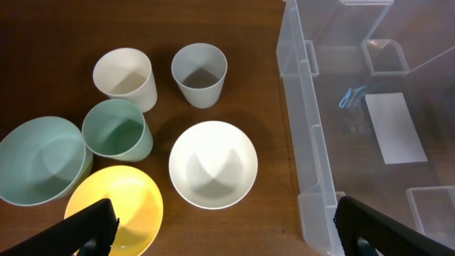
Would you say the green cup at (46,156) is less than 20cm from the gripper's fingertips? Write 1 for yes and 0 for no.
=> 0
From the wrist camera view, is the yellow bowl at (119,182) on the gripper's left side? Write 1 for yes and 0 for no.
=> 1
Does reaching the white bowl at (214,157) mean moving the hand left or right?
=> left
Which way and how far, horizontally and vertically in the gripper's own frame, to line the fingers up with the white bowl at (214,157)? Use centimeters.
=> left 2.1, down 12.7
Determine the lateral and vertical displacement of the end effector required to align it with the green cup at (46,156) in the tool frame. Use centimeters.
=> left 27.6, down 11.9
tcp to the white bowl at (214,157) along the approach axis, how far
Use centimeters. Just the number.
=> 23.3
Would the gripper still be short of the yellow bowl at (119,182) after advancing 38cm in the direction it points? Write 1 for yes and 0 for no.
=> 0
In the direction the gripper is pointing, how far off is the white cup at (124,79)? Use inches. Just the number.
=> 11.4
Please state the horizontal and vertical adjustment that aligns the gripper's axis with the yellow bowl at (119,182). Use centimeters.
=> left 15.7, down 14.4
